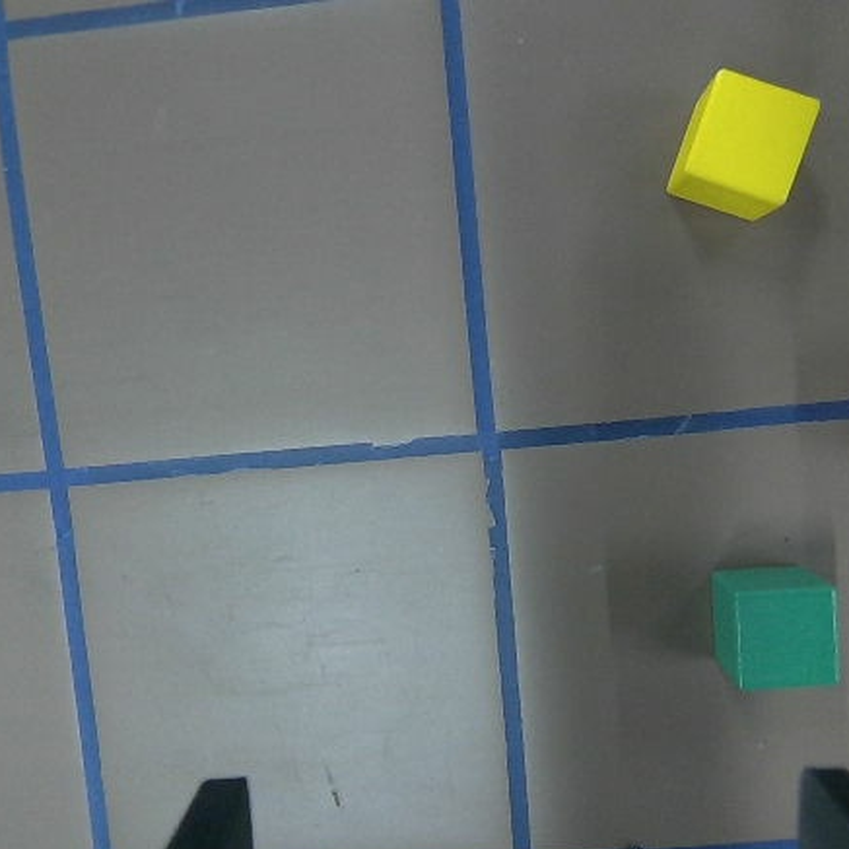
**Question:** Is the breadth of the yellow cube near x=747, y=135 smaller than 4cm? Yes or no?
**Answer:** no

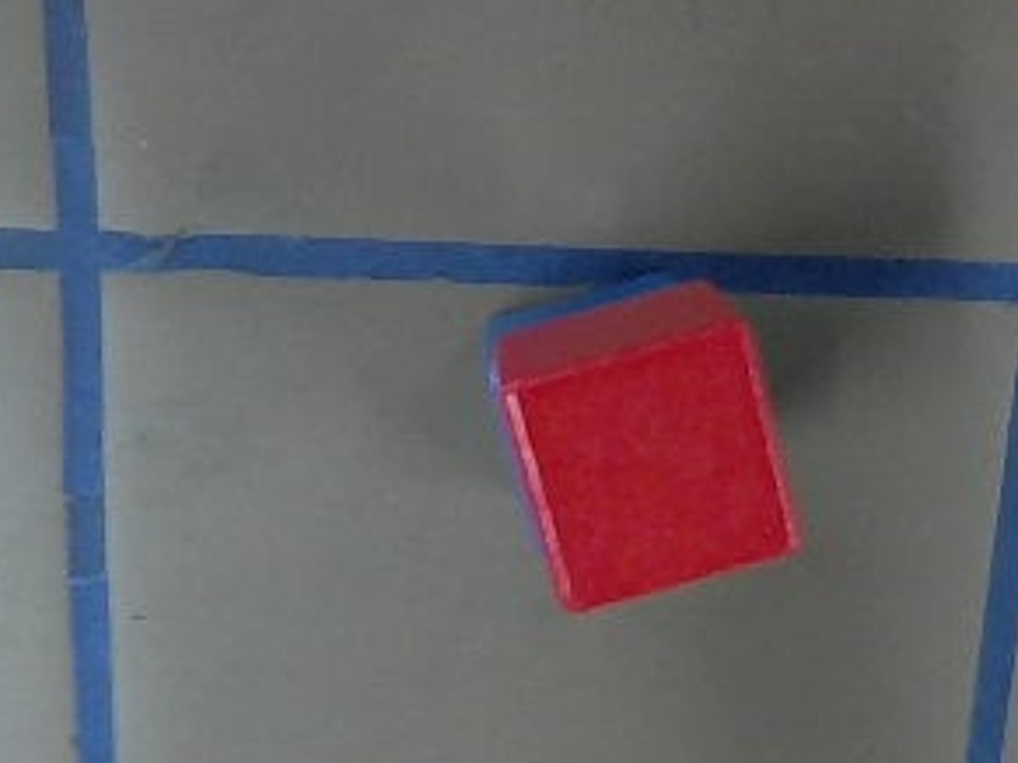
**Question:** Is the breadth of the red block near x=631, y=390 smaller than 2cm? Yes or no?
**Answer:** no

